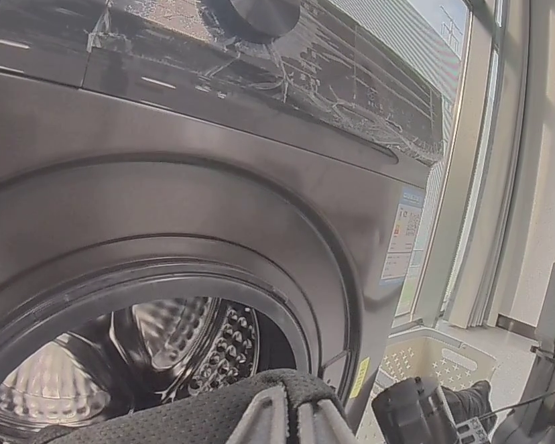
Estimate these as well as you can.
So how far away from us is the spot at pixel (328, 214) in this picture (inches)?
Maybe 11.3 inches.

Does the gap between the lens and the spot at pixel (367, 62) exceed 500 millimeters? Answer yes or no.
No

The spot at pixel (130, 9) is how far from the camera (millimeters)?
Roughly 145 millimeters.

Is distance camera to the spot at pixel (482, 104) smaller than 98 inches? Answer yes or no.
Yes

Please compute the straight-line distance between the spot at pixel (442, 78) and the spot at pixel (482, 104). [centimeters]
They're about 33.6 centimeters apart.

